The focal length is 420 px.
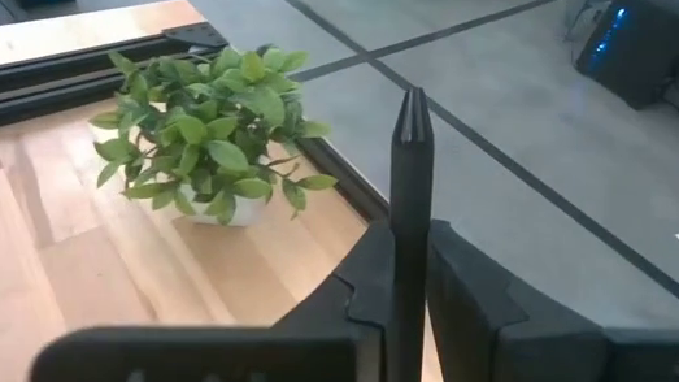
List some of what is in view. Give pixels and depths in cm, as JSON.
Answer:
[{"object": "black pen", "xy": [410, 168], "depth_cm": 9.3}, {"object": "green potted plant", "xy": [207, 129], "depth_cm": 26.4}]

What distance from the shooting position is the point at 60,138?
1.391 feet

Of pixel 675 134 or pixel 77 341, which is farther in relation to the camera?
pixel 675 134

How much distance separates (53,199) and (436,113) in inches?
70.31

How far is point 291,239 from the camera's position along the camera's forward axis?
37.8 cm

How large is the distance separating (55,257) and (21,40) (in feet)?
1.038

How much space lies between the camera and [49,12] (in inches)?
84.29

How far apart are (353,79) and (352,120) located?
30.7 centimetres

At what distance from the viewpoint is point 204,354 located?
3.5cm

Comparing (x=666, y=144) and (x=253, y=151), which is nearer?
(x=253, y=151)

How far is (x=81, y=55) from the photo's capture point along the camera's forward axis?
484 mm

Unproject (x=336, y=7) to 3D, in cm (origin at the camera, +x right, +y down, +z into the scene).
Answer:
(-1.3, -113.3, 255.7)

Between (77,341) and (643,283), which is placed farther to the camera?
(643,283)

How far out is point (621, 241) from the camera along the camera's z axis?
1.569 metres

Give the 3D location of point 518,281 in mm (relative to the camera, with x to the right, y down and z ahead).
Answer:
(32, 16, 74)

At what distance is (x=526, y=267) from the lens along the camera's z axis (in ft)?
4.735

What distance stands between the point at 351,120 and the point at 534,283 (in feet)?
3.245

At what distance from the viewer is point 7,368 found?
0.945ft
